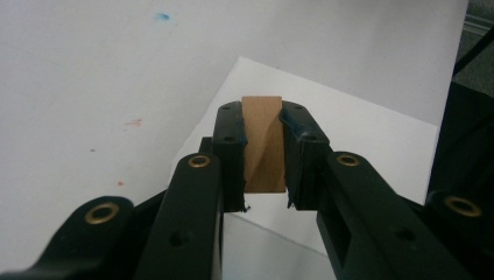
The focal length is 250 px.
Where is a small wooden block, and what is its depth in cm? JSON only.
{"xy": [263, 142], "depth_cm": 9.8}
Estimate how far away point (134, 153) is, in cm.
16.9
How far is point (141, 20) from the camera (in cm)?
20.6
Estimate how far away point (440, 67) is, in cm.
18.5
